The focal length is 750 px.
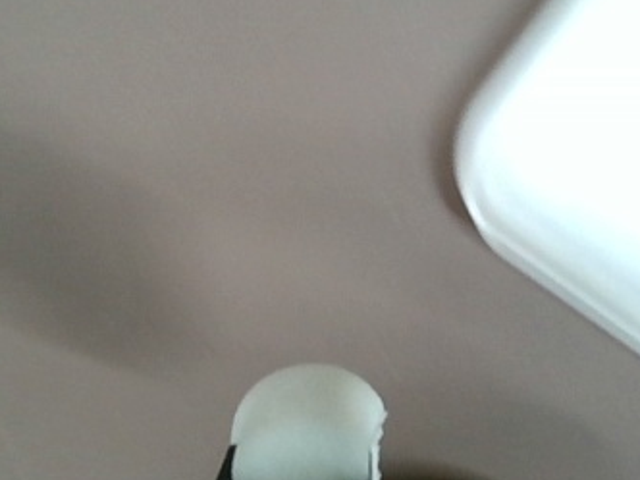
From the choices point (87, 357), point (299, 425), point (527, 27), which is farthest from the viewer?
point (87, 357)

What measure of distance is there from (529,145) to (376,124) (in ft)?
0.172

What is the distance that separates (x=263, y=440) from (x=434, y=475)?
0.593ft

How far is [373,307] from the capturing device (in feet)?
0.890

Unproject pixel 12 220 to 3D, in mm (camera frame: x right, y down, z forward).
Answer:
(-100, -6, 245)

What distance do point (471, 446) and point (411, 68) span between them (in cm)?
15.1

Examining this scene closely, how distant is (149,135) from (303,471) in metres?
0.140

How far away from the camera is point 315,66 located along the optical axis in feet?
0.790

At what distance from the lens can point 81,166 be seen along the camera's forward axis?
9.54 inches

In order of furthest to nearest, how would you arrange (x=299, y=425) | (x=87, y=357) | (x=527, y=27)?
(x=87, y=357) → (x=527, y=27) → (x=299, y=425)

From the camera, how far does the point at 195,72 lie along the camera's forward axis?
23.7 cm

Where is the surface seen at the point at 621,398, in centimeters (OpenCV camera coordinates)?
(12.2, 6.4, 29.8)

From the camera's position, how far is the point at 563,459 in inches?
11.99

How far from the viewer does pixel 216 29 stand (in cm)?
23.3

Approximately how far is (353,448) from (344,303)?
132mm

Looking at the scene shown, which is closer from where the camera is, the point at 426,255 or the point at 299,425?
the point at 299,425

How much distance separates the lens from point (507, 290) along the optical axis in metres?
0.276

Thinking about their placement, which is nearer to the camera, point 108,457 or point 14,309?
point 14,309

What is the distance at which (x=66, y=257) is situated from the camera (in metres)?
0.251

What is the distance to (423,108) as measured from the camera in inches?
9.82

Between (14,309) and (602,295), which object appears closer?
(14,309)

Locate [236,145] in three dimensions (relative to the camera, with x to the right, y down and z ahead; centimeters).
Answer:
(-2.7, -3.1, 24.6)

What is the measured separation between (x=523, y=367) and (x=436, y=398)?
0.036 meters
